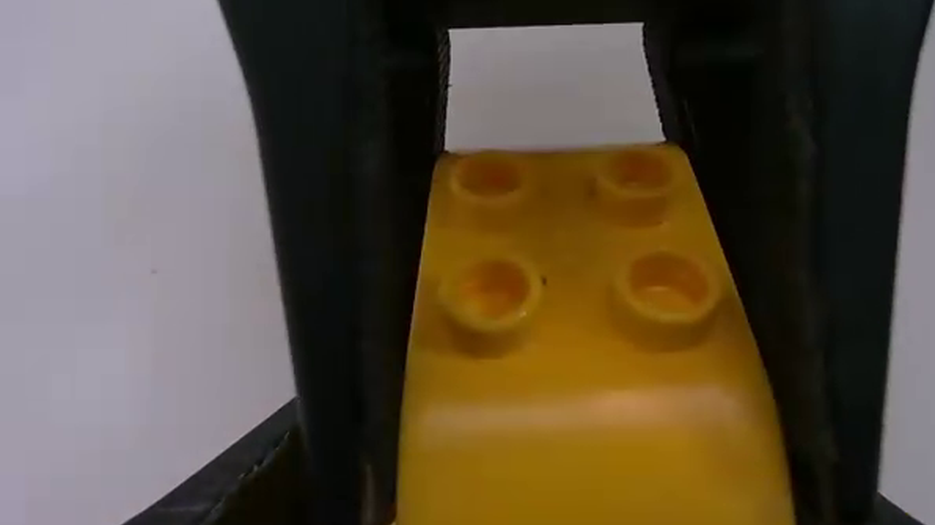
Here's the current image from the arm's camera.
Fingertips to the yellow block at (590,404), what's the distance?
~1.8 inches

